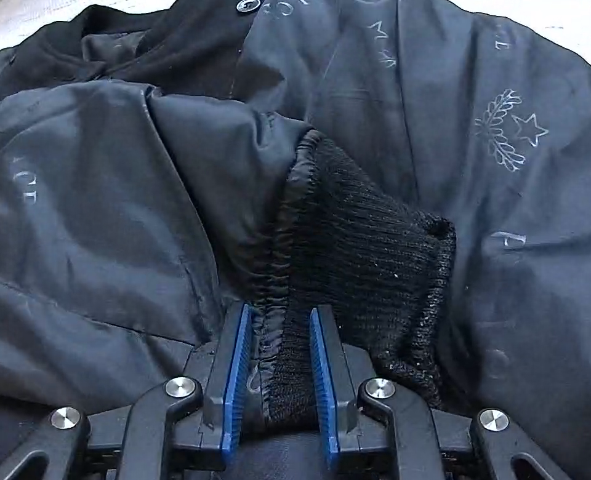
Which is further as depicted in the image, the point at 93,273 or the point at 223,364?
the point at 93,273

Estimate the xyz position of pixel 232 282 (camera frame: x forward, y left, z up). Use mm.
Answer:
(117, 20, -13)

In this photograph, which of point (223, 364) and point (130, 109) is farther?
point (130, 109)

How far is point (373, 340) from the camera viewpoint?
0.348 feet

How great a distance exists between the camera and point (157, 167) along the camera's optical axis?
118mm

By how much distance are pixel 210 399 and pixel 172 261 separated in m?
0.06

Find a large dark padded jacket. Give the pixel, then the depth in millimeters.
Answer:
(561, 184), 100 millimeters

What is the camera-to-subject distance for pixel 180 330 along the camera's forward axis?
0.11m

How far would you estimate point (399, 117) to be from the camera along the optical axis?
0.12 metres

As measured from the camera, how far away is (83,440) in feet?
0.19

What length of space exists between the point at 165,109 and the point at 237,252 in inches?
2.22

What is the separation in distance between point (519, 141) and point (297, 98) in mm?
83

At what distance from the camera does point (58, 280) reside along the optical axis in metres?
0.12

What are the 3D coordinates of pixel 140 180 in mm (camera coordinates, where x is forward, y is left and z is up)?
(119, 52, 20)

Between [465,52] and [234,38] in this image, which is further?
[234,38]

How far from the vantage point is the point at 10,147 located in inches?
5.05

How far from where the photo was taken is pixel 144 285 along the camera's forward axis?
0.12 metres

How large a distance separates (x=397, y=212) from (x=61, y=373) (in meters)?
0.12
